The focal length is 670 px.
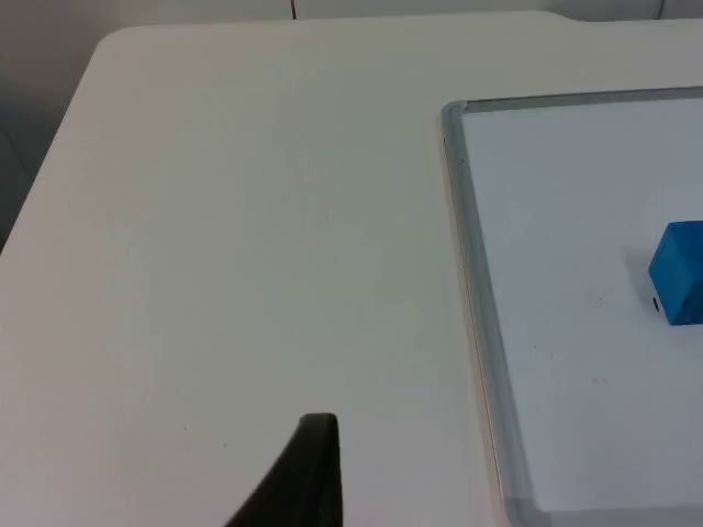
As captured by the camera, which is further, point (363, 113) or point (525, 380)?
point (363, 113)

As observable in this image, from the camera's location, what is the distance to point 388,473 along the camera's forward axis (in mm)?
392

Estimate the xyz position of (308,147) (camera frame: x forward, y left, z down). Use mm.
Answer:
(585, 41, -111)

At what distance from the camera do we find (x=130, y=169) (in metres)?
0.576

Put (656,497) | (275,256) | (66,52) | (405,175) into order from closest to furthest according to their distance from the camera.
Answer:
(656,497), (275,256), (405,175), (66,52)

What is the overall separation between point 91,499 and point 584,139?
1.504ft

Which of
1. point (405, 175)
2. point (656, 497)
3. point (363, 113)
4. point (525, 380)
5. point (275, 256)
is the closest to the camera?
point (656, 497)

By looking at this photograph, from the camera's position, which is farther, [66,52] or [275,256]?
[66,52]

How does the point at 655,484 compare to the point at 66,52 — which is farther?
the point at 66,52

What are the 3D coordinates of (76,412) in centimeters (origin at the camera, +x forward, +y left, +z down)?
(42.6, 17.5, 8.6)

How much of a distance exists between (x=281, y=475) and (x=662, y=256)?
0.416 m

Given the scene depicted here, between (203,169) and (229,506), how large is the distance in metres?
0.296

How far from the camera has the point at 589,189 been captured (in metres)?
0.533

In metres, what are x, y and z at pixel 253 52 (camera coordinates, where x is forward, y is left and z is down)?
(0.685, 0.104, -0.226)

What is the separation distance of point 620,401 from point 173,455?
10.73 inches

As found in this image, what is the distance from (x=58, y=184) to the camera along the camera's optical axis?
568 millimetres

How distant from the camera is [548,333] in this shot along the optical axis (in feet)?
1.474

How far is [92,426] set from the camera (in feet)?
1.377

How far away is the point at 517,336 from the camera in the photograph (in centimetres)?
44.9

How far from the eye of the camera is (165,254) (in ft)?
1.676

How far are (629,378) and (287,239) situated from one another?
0.259m

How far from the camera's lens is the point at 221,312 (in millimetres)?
473

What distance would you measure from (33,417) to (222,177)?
239mm
